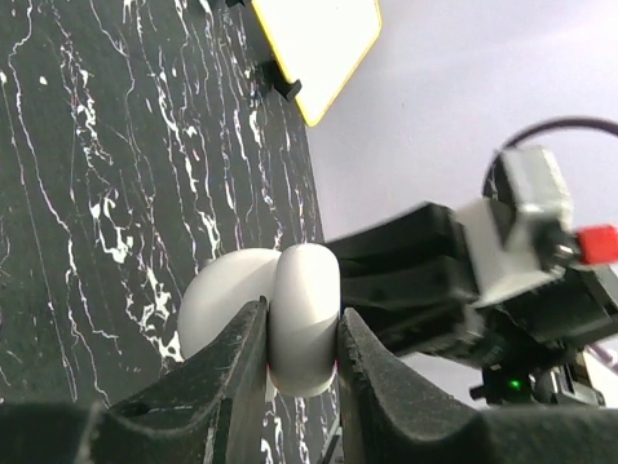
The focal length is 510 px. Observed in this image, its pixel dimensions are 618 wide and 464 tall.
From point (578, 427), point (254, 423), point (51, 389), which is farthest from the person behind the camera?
point (51, 389)

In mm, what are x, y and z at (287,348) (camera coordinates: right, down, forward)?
(-6, 32, 137)

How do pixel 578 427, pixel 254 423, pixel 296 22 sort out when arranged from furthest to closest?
pixel 296 22, pixel 254 423, pixel 578 427

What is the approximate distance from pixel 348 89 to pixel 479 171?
0.802ft

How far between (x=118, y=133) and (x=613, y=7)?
722mm

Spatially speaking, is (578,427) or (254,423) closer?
(578,427)

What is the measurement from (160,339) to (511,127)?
636mm

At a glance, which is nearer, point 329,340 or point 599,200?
point 329,340

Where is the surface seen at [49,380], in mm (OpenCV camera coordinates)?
(-125, 72, 240)

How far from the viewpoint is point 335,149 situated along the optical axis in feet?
2.764

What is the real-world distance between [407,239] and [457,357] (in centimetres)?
10.5

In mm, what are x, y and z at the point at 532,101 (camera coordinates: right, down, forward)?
(332, -194, 758)

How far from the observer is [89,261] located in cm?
28.1

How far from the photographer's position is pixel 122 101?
13.23 inches

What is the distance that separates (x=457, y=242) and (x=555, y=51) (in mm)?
616

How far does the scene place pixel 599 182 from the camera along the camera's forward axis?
74.4 cm

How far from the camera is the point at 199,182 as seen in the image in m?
0.426

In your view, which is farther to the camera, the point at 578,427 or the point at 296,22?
the point at 296,22

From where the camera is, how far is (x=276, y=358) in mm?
139

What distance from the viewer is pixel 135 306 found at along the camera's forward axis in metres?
0.315

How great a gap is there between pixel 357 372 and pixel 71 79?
0.270m

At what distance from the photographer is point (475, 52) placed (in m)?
0.774

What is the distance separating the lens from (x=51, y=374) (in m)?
0.241
